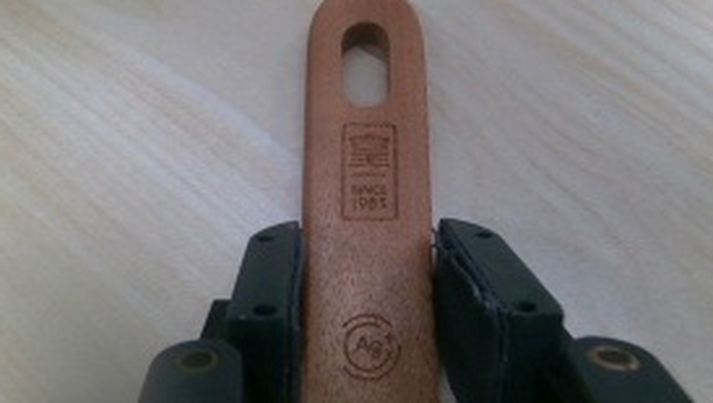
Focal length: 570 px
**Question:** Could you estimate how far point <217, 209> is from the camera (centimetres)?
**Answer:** 11.7 cm

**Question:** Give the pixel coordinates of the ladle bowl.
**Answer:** No ladle bowl in view, so I can't say.

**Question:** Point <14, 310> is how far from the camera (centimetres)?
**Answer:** 10.9 cm

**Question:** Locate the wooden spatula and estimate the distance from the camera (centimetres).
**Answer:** <368, 120>, 9.9 cm

